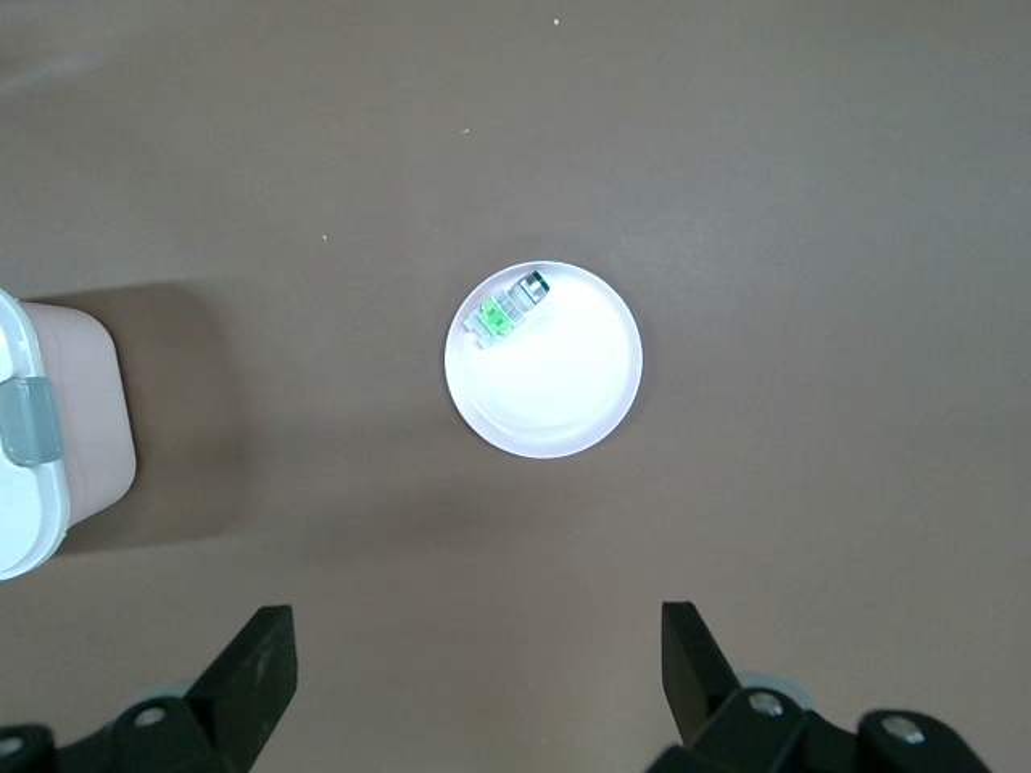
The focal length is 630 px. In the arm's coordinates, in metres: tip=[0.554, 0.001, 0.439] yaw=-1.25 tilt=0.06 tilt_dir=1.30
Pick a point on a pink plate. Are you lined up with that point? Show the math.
Pink plate: at (556, 403)
Spot straight below the gripper: (525, 412)
Error right in the image ~ 0.030 m
Error up in the image ~ 0.008 m
Image right, in the arm's axes = (cos(yaw), sin(yaw)) = (cos(-1.25), sin(-1.25)) = (0.315, -0.949)
Image up, in the arm's axes = (-sin(yaw), cos(yaw)) = (0.949, 0.315)
Move = error right * image right + error up * image up = 0.030 * (0.315, -0.949) + 0.008 * (0.949, 0.315) = (0.017, -0.026) m
Target = tip + move = (0.554, 0.001) + (0.017, -0.026) = (0.571, -0.025) m
Distance to move = sqrt(0.017**2 + (-0.026)**2) = 0.031 m
Lined up (within 0.02 m)? 0.031 >= 0.02, so no
